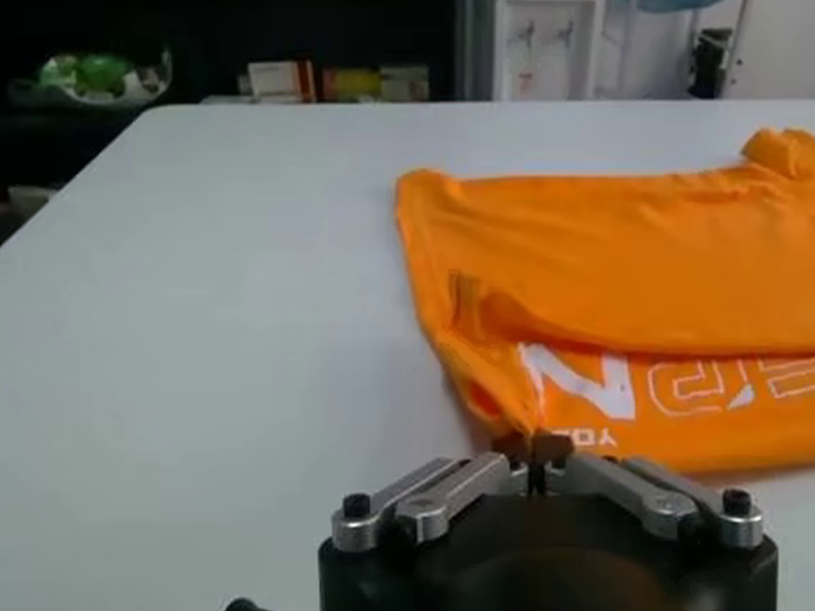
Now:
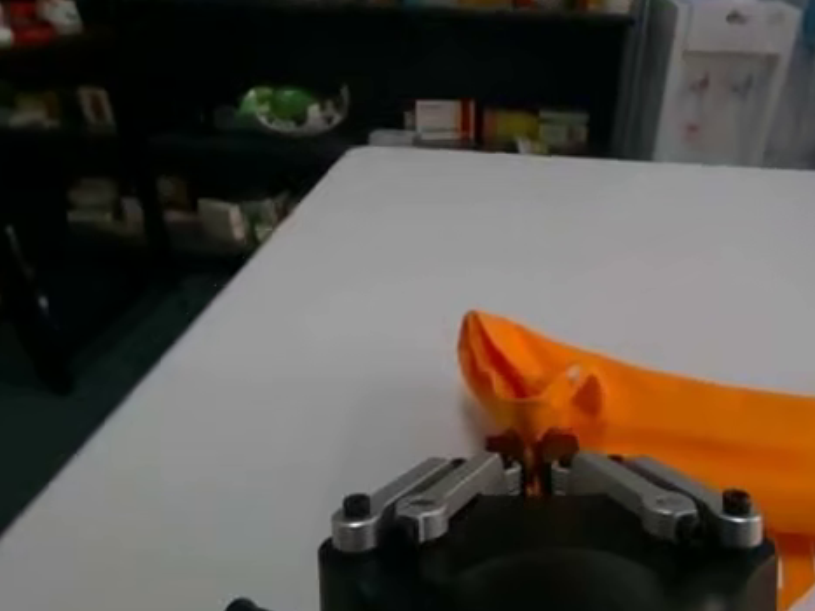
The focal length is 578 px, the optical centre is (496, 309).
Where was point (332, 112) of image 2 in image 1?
[155, 81]
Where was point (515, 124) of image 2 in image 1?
[356, 83]
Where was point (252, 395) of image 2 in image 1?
[36, 336]
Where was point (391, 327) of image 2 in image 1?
[183, 264]
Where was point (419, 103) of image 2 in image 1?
[252, 66]
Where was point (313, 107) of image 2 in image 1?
[130, 76]
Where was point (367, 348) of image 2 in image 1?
[157, 284]
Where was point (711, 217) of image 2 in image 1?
[497, 146]
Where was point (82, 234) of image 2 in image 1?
out of view
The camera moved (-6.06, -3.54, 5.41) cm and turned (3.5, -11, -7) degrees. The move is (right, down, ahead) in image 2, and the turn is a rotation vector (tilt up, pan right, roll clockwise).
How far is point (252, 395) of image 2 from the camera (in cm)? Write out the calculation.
Same point in image 1: (36, 336)
Lens distortion: small
Corrected for the turn = (36, 336) rotated by (-3.5, 11, 7) degrees = (192, 323)
Shift in y = 323 − 395 = -72 px
Pixels from centre = 323 − 309 = 14 px
Depth = (focal length × move down − pixels from centre × move ahead) / shift = (578 × (-3.54) − 14 × 5.41) / (-72) = (-2046.12 − 75.74) / (-72) = -2121.86 / (-72) = 29.5 cm
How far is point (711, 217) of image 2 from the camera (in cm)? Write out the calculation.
Same point in image 1: (497, 146)
Lens distortion: small
Corrected for the turn = (497, 146) rotated by (-3.5, 11, 7) degrees = (626, 189)
Shift in x = 626 − 711 = -85 px
Pixels from centre = 626 − 496 = 130 px
Depth = (focal length × move right − pixels from centre × move ahead) / shift = (578 × (-6.06) − 130 × 5.41) / (-85) = (-3502.68 − 703.3) / (-85) = -4205.98 / (-85) = 49.5 cm
